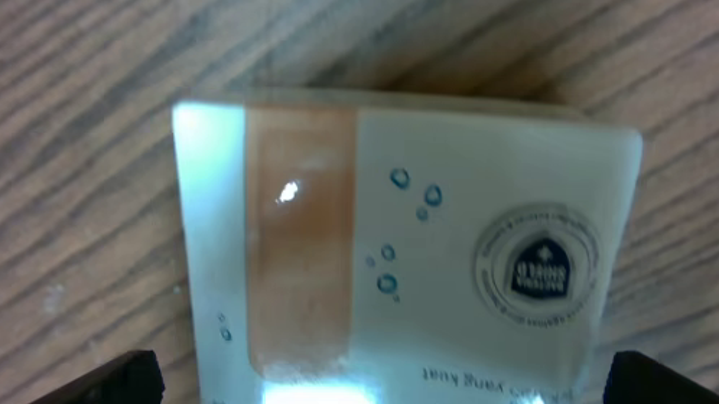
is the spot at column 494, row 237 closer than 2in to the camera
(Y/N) N
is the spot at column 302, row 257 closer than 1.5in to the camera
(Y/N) N
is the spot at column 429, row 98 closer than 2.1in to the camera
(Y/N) N
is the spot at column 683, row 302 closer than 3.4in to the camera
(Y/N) N
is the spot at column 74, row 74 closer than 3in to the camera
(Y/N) N
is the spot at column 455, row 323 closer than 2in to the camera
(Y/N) N
